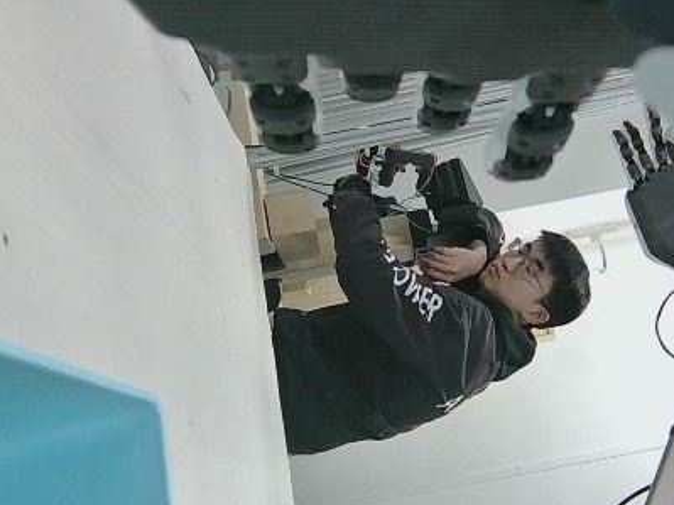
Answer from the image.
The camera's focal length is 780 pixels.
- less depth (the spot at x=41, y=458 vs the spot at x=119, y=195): the spot at x=41, y=458
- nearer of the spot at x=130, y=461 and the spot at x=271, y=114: the spot at x=271, y=114
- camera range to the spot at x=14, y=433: 369 mm
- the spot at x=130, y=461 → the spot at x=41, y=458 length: 43 mm
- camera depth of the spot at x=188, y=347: 870 mm
